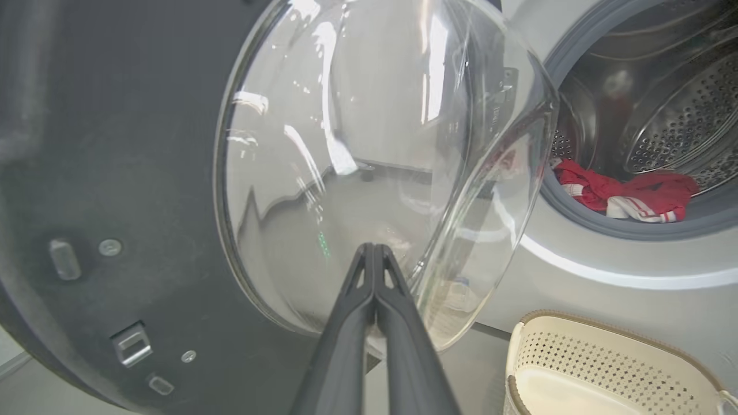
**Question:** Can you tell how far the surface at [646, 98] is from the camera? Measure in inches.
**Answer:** approx. 22.4 inches

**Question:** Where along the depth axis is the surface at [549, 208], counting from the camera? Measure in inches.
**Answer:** approx. 17.8 inches

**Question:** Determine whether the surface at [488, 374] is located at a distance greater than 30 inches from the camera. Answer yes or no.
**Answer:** no

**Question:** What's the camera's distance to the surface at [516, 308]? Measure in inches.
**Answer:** approx. 21.9 inches

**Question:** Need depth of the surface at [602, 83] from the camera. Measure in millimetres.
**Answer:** approx. 588 millimetres

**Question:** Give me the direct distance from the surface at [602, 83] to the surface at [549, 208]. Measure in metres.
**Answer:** approx. 0.378 metres

